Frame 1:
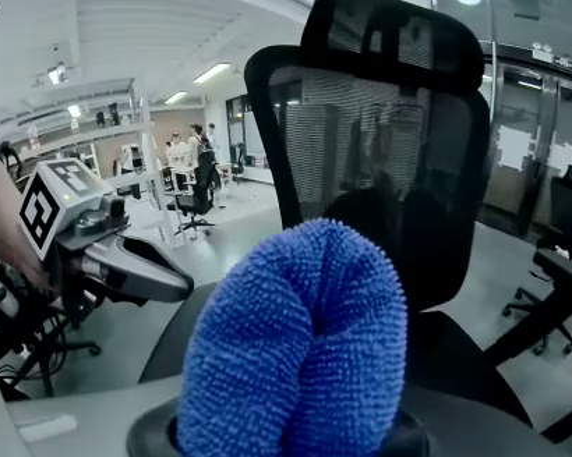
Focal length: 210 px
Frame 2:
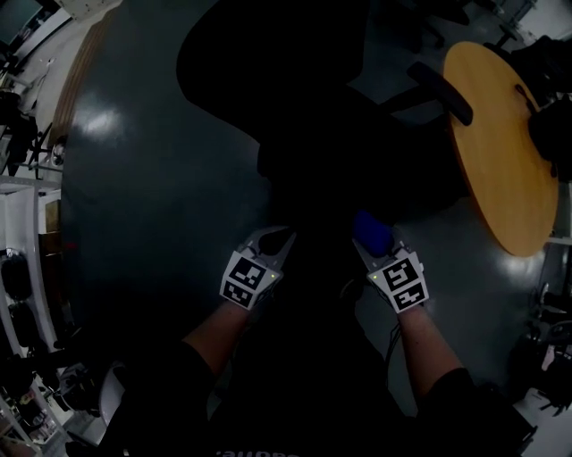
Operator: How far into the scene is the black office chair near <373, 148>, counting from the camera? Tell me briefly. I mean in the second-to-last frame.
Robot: Close to 37.3 cm.
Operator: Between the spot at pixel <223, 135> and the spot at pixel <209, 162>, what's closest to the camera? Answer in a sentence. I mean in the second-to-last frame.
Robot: The spot at pixel <209, 162> sits closer.
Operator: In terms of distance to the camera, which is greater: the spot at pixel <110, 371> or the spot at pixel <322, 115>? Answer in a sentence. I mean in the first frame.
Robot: The spot at pixel <110, 371> is further.
